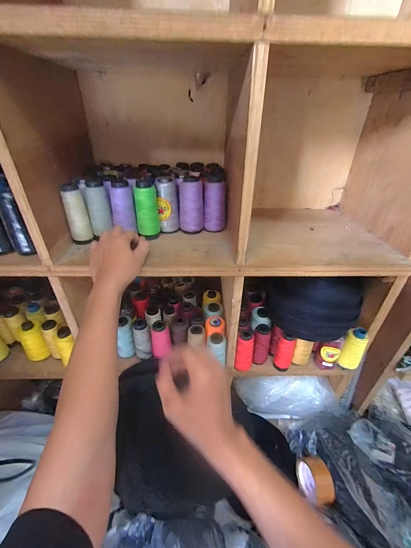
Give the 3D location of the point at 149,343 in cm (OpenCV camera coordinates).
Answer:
(-13.9, 17.3, 61.1)

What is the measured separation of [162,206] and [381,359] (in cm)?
70.1

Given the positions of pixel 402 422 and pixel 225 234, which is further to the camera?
pixel 402 422

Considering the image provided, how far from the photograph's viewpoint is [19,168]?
35.3 centimetres

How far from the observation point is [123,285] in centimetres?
38.9

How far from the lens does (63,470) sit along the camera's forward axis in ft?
0.662

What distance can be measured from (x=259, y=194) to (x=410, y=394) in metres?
0.783

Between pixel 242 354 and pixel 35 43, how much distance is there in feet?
2.124

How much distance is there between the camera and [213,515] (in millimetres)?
501

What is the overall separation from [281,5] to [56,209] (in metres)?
0.595

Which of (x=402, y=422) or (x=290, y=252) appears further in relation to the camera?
(x=402, y=422)

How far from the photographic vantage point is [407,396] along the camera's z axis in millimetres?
771

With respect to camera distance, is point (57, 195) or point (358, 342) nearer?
point (57, 195)

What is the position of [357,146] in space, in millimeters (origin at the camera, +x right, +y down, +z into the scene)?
(378, -316, 611)

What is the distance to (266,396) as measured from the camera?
732 mm

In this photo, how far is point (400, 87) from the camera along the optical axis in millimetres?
473

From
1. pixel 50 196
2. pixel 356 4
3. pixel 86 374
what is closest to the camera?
pixel 86 374

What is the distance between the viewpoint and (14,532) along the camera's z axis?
181mm

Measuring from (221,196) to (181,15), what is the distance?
29.2 cm

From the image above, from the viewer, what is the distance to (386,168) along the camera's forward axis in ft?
1.727

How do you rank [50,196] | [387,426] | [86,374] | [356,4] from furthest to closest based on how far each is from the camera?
[387,426]
[356,4]
[50,196]
[86,374]

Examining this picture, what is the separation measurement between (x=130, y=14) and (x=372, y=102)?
1.786 ft

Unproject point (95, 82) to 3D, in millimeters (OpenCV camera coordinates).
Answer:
(-238, -415, 532)
